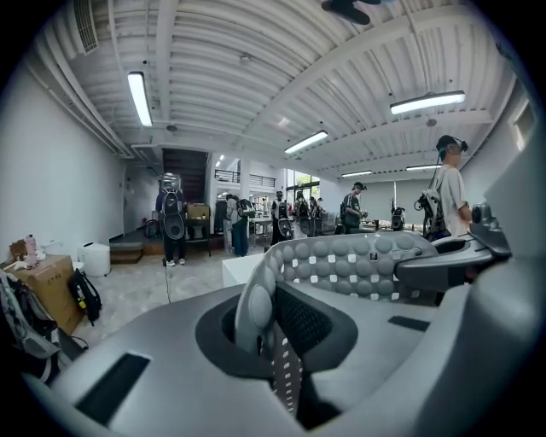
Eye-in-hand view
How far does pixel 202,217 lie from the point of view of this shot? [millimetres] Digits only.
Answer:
2996
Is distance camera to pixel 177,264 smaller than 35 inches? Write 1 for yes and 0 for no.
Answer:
0
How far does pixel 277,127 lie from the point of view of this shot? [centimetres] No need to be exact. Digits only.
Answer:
251
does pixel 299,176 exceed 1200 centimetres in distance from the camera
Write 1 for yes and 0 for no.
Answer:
0
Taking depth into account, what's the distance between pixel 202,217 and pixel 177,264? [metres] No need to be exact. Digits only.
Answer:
1.26
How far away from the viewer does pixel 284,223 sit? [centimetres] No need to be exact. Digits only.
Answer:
324
